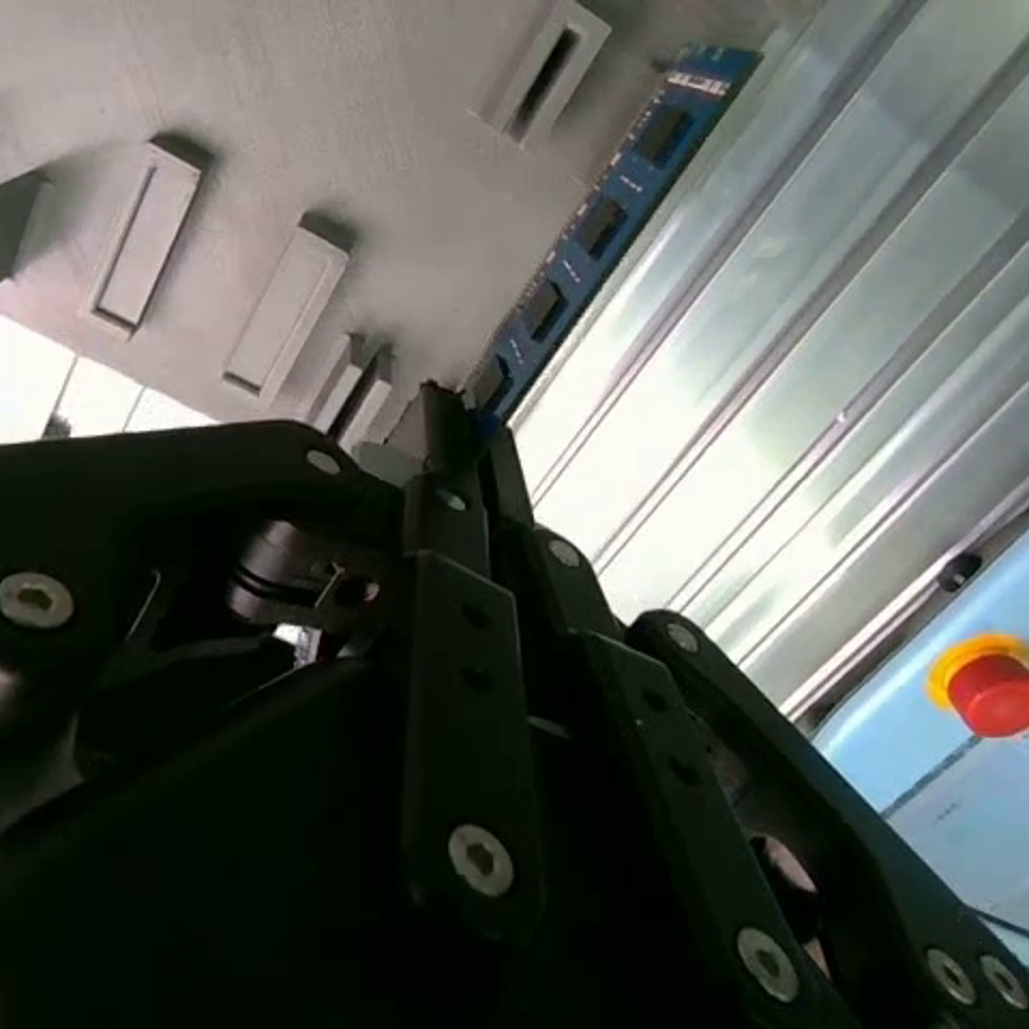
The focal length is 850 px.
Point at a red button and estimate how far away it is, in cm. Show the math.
Location: (1000, 697)
Edges: (966, 665), (1028, 727)
Apparent size = √((1028 - 966)² + (727 - 665)²) = 88 px
Real size ≈ 2.9 cm
Distance from the camera = focal length · real size / apparent size = 850 · 2.9 / 88 = 28.0 cm
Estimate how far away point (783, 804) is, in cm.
10.4
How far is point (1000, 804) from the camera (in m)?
0.352
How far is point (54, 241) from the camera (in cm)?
25.6
